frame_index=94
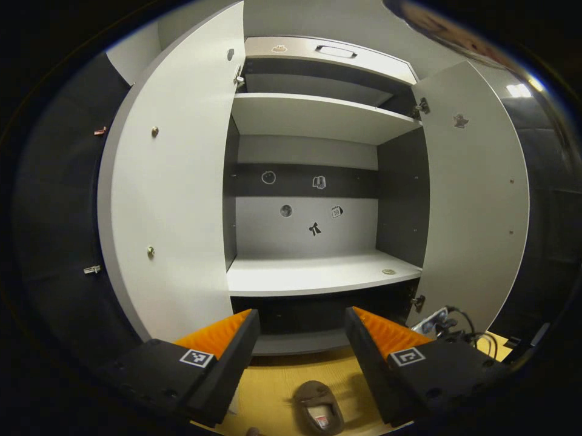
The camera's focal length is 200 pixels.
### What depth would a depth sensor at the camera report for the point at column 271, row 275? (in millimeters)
It's roughly 424 mm from the lens.

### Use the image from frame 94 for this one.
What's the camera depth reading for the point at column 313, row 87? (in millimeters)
About 509 mm from the camera.

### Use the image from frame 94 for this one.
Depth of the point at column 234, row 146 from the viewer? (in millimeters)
It's about 508 mm away.

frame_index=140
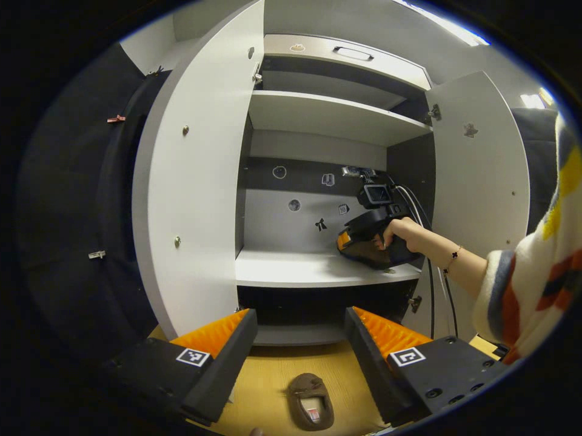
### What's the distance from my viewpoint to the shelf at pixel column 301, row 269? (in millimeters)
The depth is 446 mm.

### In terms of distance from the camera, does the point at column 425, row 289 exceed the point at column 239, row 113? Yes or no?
Yes.

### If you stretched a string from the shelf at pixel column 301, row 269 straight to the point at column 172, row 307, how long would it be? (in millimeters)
About 352 mm apart.

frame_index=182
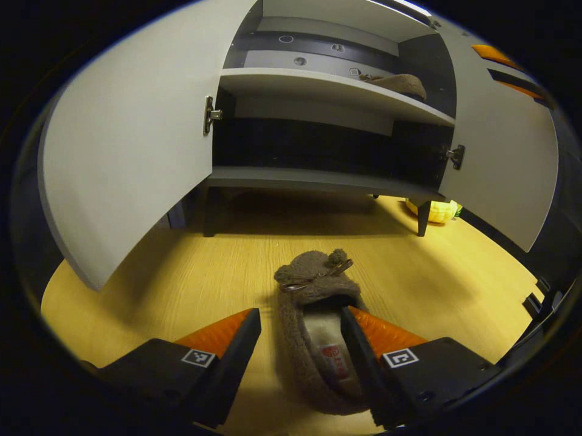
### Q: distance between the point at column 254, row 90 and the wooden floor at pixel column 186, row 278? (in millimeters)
Straight line: 444 mm.

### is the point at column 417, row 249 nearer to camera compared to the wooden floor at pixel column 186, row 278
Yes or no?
No.

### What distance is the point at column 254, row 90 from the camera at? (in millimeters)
It's about 341 mm away.

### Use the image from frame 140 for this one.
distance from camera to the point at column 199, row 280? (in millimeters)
It's roughly 187 mm from the lens.

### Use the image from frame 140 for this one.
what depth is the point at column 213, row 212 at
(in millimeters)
It's about 236 mm away.

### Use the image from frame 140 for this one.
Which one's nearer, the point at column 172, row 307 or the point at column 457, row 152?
That would be the point at column 172, row 307.

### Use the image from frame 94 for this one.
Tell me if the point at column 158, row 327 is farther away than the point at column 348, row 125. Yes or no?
No.

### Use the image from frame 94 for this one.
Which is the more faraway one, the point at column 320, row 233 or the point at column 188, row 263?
The point at column 320, row 233 is the more distant one.

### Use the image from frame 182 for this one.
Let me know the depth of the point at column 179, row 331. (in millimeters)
I'd estimate 161 mm.

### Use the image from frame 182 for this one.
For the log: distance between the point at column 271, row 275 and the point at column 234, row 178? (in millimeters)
About 174 mm.

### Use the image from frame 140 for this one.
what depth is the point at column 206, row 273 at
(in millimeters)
I'd say 210 mm.

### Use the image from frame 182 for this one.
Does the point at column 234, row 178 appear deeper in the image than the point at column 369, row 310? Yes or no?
Yes.

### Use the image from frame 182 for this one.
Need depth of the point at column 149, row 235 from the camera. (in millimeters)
About 319 mm from the camera.

